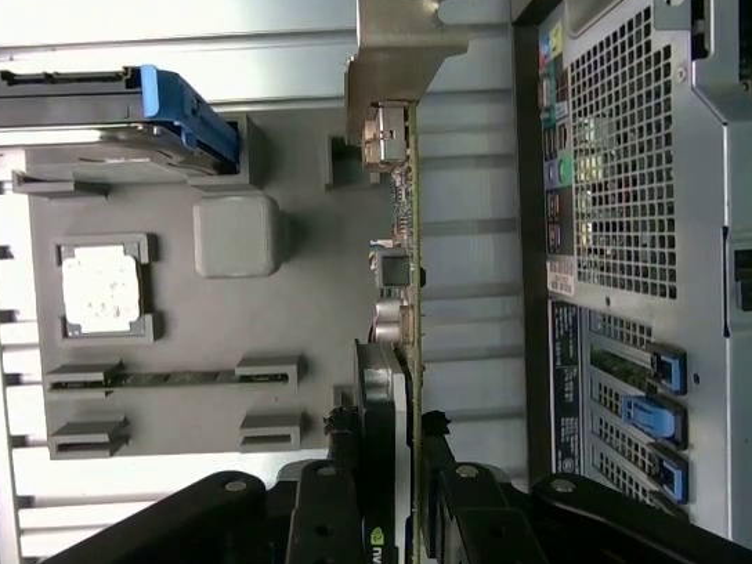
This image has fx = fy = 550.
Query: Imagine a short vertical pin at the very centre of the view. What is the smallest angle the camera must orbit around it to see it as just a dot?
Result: around 6°
